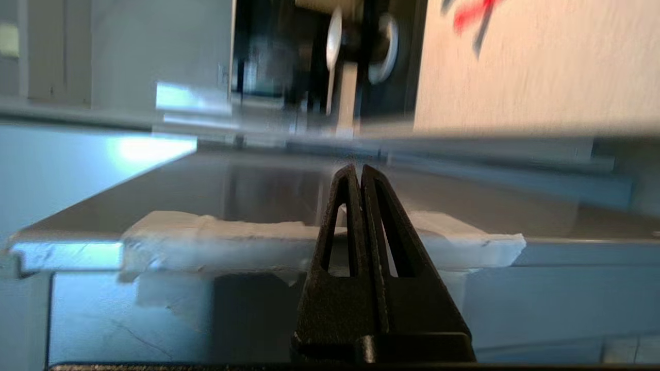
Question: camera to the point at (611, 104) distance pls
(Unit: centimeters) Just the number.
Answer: 25.3

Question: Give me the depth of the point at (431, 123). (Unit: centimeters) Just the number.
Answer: 49.6

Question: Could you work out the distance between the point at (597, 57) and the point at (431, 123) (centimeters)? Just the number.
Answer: 24.0

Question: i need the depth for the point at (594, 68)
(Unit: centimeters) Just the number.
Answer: 26.8

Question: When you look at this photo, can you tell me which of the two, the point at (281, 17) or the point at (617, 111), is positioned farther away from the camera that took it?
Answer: point at (281, 17)

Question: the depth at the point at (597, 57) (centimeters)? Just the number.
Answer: 26.6

